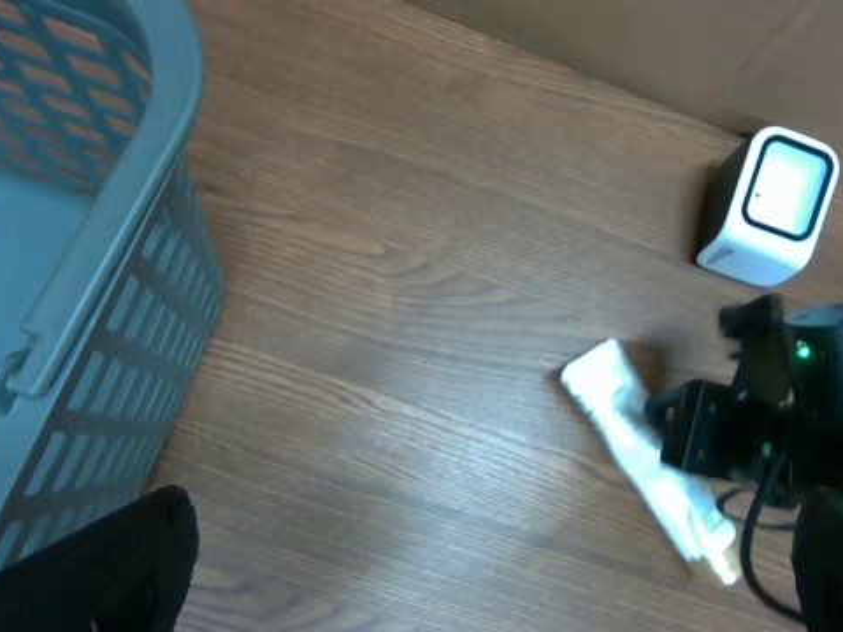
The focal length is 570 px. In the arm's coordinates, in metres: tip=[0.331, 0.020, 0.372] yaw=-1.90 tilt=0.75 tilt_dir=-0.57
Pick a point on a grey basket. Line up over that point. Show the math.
Grey basket: pixel (71, 272)
Spot straight below the gripper: (380, 482)
Gap right in the image ≈ -0.121 m
Gap up in the image ≈ 0.073 m
Image right, in the arm's axes = (cos(yaw), sin(yaw)) = (cos(-1.90), sin(-1.90)) = (-0.323, -0.946)
Image up, in the arm's axes = (-sin(yaw), cos(yaw)) = (0.946, -0.323)
Move = gap right × image right + gap up × image up = -0.121 × (-0.323, -0.946) + 0.073 × (0.946, -0.323) = (0.108, 0.091) m
Goal = tip + move = (0.331, 0.020) + (0.108, 0.091) = (0.439, 0.111) m
Distance to move = √(0.108² + 0.091²) = 0.141 m
Already lined up (within 0.02 m)? 0.141 ≥ 0.02, so no
